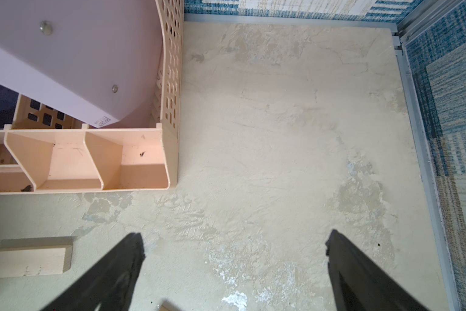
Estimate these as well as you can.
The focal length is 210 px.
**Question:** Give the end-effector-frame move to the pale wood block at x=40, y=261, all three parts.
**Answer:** Travel 252 millimeters left, 167 millimeters down and 103 millimeters forward.

